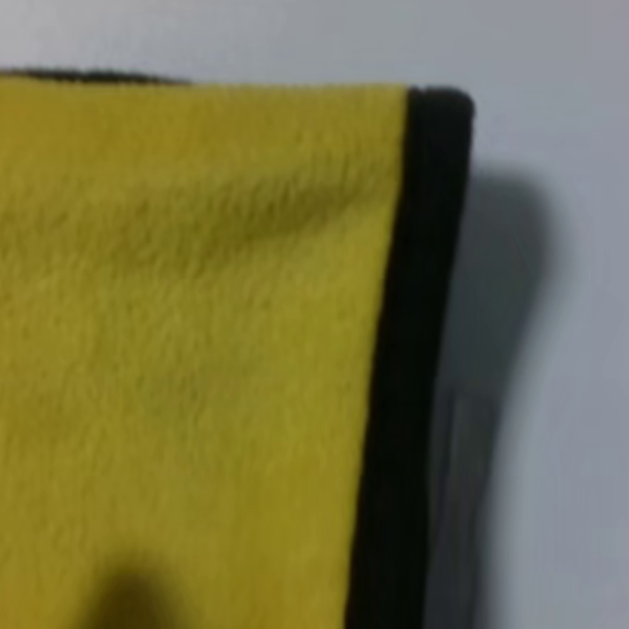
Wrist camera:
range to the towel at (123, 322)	14.7 centimeters
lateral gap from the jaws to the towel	left 3.2 centimeters
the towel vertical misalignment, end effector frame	up 2.3 centimeters
